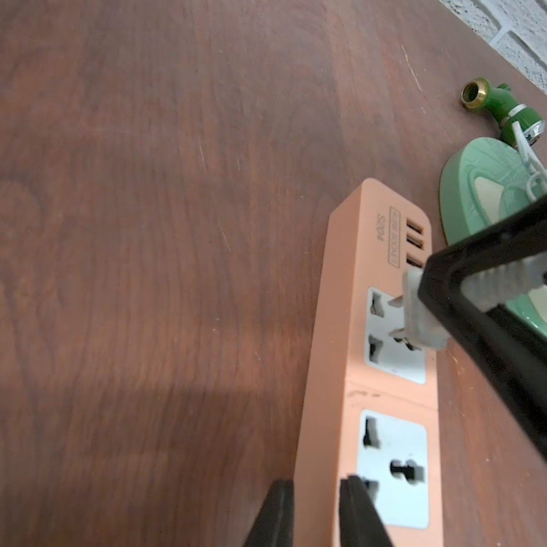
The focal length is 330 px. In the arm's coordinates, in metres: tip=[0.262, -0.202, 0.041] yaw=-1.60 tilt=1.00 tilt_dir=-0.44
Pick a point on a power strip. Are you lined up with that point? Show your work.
Power strip: pixel (330, 312)
Where the gripper would land if it went straight down: (272, 477)
Offset right in the image ≈ 0.017 m
Offset up in the image ≈ 0.060 m
Image right, in the arm's axes = (cos(yaw), sin(yaw)) = (cos(-1.60), sin(-1.60)) = (-0.029, -1.000)
Image up, in the arm's axes = (-sin(yaw), cos(yaw)) = (1.000, -0.029)
Move = offset right · image right + offset up · image up = 0.017 · (-0.029, -1.000) + 0.060 · (1.000, -0.029) = (0.060, -0.019) m
Target = tip + move = (0.262, -0.202) + (0.060, -0.019) = (0.322, -0.221) m
Length of the move = √(0.060² + (-0.019)²) = 0.063 m
Lined up (within 0.02 m)? 0.063 ≥ 0.02, so no
